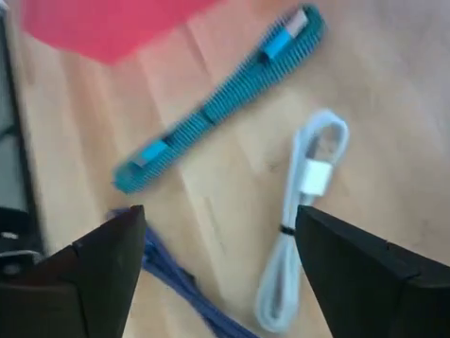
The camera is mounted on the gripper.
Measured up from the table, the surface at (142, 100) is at 0.0 centimeters.
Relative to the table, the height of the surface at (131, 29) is 2.1 centimeters.
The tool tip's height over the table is 7.5 centimeters.
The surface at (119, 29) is 2.7 centimeters above the table.
